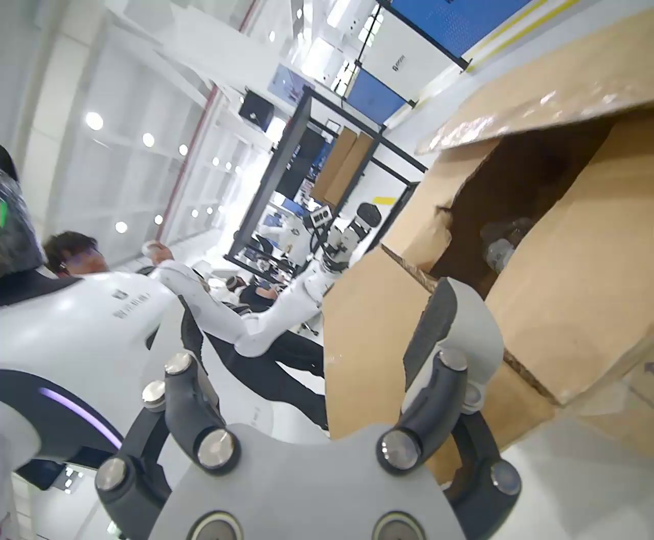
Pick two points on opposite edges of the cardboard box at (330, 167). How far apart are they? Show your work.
Actual span ≈ 30.4 cm
Opposite edges: (314, 198), (351, 130)
Span in the image = √((351 - 314)² + (198 - 130)²) = 77 px
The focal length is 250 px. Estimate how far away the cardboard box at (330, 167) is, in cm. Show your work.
Distance = focal length × actual span / span in the image = 250 × 30.4 / 77 = 98.7 cm
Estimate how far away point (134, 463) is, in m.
0.064
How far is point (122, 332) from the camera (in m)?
0.331
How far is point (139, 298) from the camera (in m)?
0.383
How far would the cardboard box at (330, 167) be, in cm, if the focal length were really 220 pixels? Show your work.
Distance = focal length × actual span / span in the image = 220 × 30.4 / 77 = 86.9 cm
